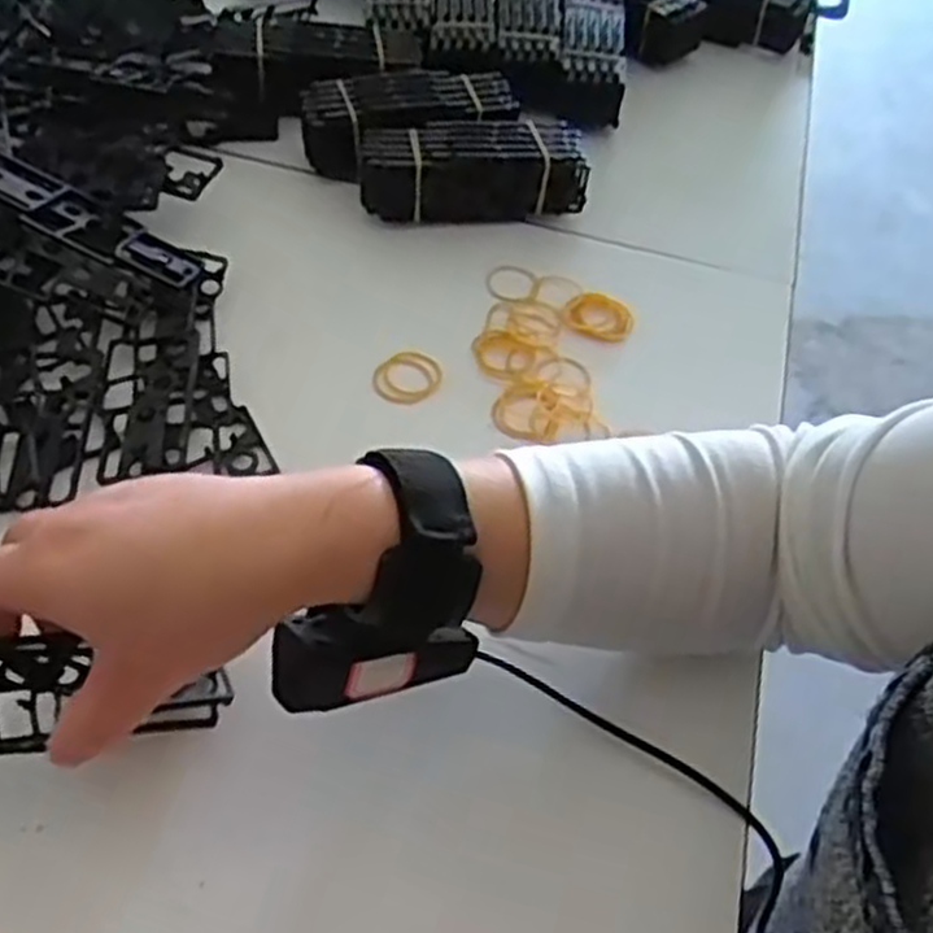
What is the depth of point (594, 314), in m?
0.54
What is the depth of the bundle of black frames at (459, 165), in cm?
58.2
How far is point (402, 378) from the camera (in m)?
0.50
